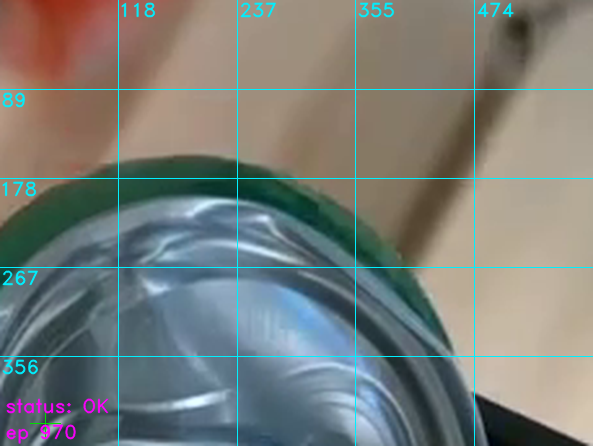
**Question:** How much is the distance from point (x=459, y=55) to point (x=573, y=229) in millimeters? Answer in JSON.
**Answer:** {"value_mm": 93}

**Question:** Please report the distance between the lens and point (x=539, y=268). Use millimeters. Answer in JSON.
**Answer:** {"value_mm": 346}

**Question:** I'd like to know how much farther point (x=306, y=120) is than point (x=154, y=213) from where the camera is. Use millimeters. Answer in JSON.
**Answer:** {"value_mm": 283}

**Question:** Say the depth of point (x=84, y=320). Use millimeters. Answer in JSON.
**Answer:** {"value_mm": 80}

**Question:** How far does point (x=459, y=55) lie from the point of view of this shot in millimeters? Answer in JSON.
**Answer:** {"value_mm": 392}

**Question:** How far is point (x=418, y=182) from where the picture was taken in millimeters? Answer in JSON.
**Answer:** {"value_mm": 383}

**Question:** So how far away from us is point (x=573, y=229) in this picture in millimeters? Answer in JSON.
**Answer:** {"value_mm": 352}

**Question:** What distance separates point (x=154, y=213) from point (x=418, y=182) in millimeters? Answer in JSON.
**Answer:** {"value_mm": 308}

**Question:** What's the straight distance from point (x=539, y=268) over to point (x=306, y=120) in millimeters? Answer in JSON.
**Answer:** {"value_mm": 109}

